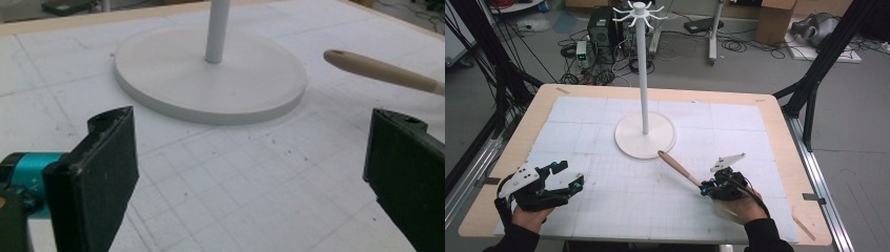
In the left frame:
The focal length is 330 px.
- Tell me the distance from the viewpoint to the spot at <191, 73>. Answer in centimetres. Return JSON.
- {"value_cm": 34.2}
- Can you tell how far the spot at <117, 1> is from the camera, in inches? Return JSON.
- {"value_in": 94.1}
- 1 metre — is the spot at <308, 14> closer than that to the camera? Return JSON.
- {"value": true}
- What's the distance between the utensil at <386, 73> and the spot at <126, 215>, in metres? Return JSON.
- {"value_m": 0.252}
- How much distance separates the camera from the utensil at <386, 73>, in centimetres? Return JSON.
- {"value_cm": 30.3}
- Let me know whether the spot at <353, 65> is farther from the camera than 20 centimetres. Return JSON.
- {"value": true}
